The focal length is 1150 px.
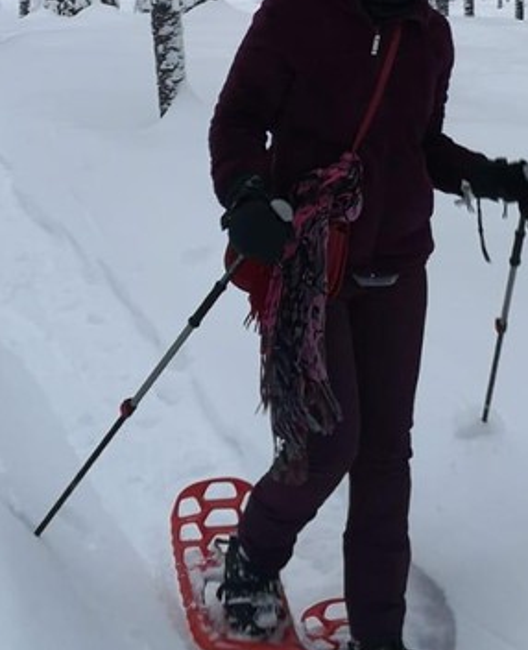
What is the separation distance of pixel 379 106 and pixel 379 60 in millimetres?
134

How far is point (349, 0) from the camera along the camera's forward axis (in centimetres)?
329

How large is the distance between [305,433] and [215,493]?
1.66 m

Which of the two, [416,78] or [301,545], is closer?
[416,78]

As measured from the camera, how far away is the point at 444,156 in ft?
12.5

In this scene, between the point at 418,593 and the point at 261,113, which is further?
the point at 418,593

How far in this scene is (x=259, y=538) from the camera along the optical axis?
378 centimetres

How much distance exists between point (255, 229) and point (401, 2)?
832 mm

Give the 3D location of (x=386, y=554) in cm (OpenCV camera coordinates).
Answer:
(39, 73, 365)

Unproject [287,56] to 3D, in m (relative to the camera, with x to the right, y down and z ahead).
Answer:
(0.07, -0.77, 3.30)

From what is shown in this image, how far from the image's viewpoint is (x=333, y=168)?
132 inches

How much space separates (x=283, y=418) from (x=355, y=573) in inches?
25.0

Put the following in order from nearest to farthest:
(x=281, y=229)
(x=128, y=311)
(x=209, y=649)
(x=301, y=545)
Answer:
(x=281, y=229), (x=209, y=649), (x=301, y=545), (x=128, y=311)

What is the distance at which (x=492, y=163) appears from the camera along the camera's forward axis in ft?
12.6

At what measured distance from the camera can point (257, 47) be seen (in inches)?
130

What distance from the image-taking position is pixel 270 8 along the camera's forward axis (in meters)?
3.31

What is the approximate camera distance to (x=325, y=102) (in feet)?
11.0

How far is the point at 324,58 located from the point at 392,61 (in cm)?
22

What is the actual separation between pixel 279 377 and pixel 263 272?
337mm

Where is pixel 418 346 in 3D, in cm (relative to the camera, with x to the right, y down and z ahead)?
(49, 7, 364)

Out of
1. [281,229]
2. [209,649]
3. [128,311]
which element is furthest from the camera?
[128,311]

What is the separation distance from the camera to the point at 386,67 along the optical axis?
3.36 meters
